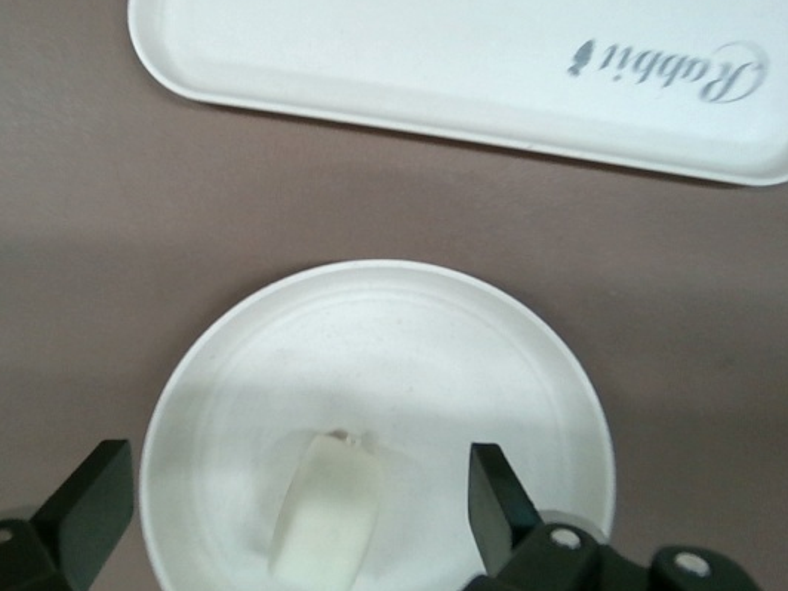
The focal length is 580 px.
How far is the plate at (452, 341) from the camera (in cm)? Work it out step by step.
Actual size ≈ 19.5 cm
Edges: (147, 434), (609, 434)
Apparent size = 609 - 147 = 462 px
Distance = focal length × actual size / apparent size = 580 × 19.5 / 462 = 24.5 cm
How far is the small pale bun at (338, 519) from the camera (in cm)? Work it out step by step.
Actual size ≈ 3.9 cm
Edges: (283, 502), (372, 530)
Apparent size = √((372 - 283)² + (530 - 502)²) = 93 px
Distance = focal length × actual size / apparent size = 580 × 3.9 / 93 = 24.3 cm
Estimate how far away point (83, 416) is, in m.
0.260
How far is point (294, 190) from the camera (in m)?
0.256
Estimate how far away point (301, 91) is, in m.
0.248
